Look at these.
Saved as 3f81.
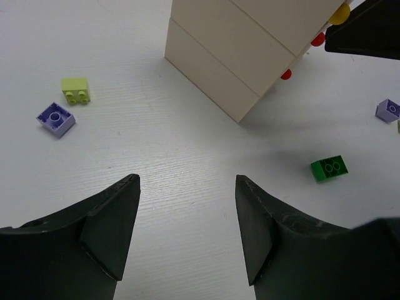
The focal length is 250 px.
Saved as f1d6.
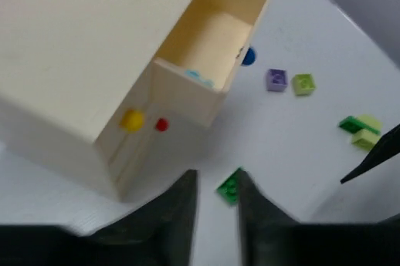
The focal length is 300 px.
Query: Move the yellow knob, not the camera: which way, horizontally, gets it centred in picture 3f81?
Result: left
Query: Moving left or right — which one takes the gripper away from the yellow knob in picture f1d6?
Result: right
